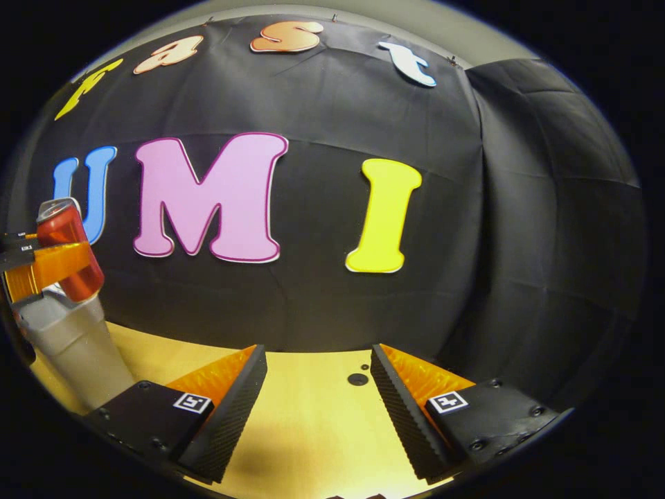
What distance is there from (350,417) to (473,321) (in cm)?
57.0

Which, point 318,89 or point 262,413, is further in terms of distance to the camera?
point 318,89

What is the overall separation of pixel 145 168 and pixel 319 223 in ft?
1.413

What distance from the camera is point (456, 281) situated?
2.117 feet

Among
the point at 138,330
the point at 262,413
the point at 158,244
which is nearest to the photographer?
the point at 262,413

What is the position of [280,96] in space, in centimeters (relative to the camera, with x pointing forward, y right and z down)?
(37.6, -10.4, -39.3)

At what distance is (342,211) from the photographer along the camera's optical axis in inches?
18.74

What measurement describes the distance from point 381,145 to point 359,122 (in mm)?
80

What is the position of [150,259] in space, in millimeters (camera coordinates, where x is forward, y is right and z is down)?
(387, -421, 24)

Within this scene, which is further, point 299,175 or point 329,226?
point 329,226

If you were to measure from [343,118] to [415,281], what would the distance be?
51.5 centimetres

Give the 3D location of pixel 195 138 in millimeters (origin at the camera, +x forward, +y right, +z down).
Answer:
(345, -280, -270)

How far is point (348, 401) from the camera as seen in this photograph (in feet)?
1.218

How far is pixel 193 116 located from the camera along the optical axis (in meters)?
0.330

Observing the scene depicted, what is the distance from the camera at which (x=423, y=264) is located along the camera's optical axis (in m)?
0.583

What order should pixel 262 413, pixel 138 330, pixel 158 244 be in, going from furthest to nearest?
pixel 138 330
pixel 158 244
pixel 262 413

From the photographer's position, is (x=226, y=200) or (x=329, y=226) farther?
(x=329, y=226)

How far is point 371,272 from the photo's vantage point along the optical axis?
21.26 inches

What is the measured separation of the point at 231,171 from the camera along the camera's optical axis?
15.13 inches

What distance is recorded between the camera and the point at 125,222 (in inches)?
13.41

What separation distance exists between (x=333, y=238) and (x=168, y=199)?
377mm

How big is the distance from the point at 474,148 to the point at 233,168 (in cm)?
72.9

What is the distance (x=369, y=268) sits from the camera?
0.535 metres
